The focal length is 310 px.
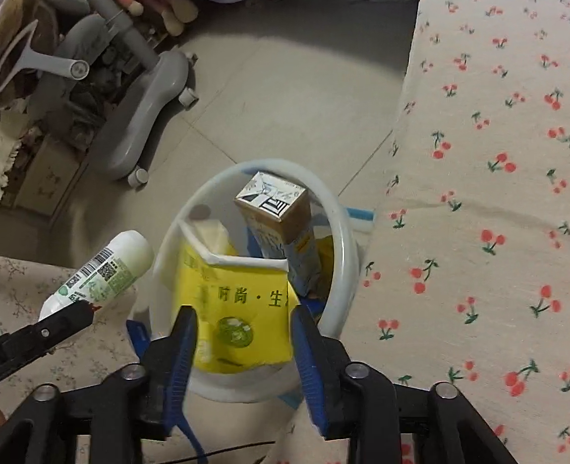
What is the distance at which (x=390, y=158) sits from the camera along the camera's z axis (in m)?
0.184

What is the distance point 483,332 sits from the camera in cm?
11.4

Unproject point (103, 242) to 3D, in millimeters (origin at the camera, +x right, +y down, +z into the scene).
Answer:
(-627, 35, 932)

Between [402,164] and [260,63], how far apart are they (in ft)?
2.652

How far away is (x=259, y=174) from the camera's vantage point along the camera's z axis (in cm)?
23.4

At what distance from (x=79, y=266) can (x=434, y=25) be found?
1.261 metres

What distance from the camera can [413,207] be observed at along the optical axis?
15.9 cm

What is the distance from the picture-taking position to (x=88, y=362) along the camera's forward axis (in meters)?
0.437

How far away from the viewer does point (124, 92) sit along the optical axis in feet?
4.024

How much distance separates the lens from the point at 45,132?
112.7cm

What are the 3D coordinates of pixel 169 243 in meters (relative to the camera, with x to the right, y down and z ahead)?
(-0.106, 0.010, 0.267)

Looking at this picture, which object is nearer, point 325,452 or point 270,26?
point 325,452

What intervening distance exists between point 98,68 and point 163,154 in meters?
0.870

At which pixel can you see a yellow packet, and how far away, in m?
[238, 314], 0.114 m

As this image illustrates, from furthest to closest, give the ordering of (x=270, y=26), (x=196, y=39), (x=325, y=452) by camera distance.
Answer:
1. (x=196, y=39)
2. (x=270, y=26)
3. (x=325, y=452)

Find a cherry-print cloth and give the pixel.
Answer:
(516, 185)

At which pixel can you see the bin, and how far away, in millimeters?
(348, 235), 175 millimeters

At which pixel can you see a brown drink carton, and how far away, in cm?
(278, 215), 20.8 cm

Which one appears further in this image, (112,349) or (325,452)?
(112,349)

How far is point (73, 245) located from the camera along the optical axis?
1.080 m

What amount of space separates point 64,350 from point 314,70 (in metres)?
0.827
